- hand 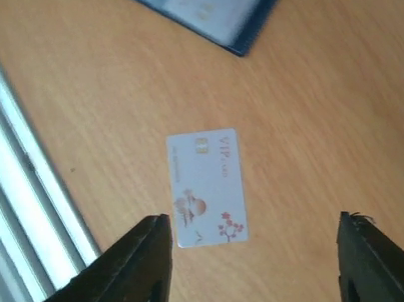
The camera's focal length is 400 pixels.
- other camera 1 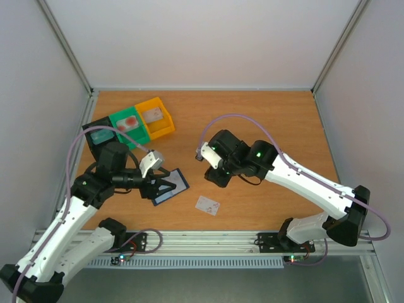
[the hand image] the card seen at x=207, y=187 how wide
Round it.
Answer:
Around 5 cm
